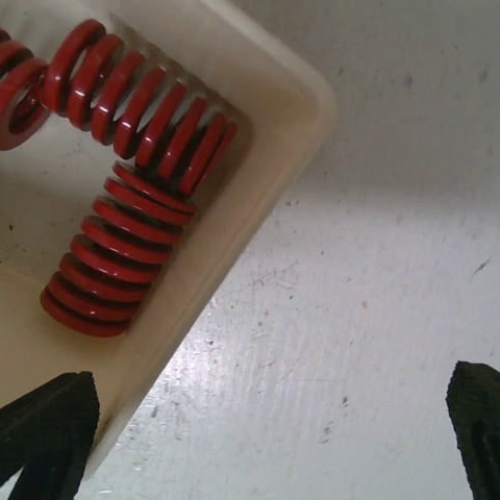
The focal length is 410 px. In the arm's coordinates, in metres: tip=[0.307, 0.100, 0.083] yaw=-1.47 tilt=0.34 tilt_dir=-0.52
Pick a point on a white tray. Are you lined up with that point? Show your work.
White tray: at (2, 231)
Where the gripper would land: (234, 298)
Gap right in the picture ~ -0.082 m
Gap up in the picture ~ 0.030 m
Picture right, in the arm's axes = (cos(yaw), sin(yaw)) = (cos(-1.47), sin(-1.47)) = (0.101, -0.995)
Picture up, in the arm's axes = (-sin(yaw), cos(yaw)) = (0.995, 0.101)
Move = gap right * picture right + gap up * picture up = -0.082 * (0.101, -0.995) + 0.030 * (0.995, 0.101) = (0.022, 0.085) m
Goal = tip + move = (0.307, 0.100) + (0.022, 0.085) = (0.329, 0.185) m
Length of the move = sqrt(0.022**2 + 0.085**2) = 0.088 m
Lined up (within 0.02 m)? 0.088 >= 0.02, so no
